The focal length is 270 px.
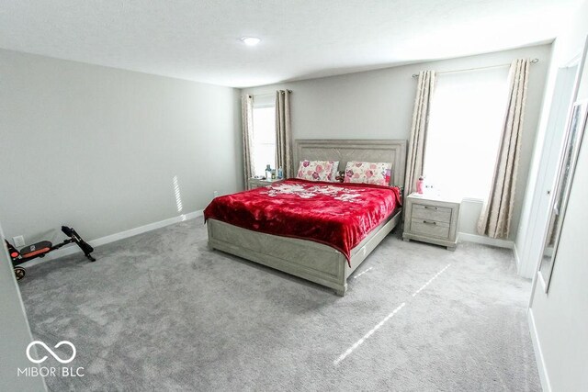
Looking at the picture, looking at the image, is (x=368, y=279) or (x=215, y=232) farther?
(x=215, y=232)

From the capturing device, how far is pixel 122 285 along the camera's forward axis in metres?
2.73

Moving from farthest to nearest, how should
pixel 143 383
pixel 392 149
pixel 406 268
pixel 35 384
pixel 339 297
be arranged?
pixel 392 149 > pixel 406 268 > pixel 339 297 > pixel 143 383 > pixel 35 384

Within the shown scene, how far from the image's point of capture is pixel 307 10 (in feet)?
6.79

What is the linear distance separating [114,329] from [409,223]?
3.43m

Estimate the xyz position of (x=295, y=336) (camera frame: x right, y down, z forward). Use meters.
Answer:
(0.01, 1.05, 2.01)

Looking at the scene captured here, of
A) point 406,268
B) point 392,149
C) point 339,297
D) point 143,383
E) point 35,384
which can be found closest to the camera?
point 35,384

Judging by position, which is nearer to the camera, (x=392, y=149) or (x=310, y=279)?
(x=310, y=279)

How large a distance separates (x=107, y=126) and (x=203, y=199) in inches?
77.6

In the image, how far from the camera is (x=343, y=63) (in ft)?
11.9

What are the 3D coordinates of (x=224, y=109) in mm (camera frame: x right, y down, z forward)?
(-1364, -1698, 5277)

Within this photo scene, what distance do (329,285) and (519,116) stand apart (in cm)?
294

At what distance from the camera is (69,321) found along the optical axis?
7.22ft

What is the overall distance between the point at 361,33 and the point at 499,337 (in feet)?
9.11

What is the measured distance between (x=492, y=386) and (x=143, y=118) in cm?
480

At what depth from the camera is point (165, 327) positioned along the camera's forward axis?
2.13 meters

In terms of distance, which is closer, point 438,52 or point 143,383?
point 143,383

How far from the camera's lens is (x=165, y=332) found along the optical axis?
2068 mm

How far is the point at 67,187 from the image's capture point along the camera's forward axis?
3.37m

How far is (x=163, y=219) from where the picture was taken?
4504 mm

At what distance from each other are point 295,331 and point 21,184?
11.2 feet

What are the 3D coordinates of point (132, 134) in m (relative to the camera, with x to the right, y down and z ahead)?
(-2.37, -0.91, 3.95)

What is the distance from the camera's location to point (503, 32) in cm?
259
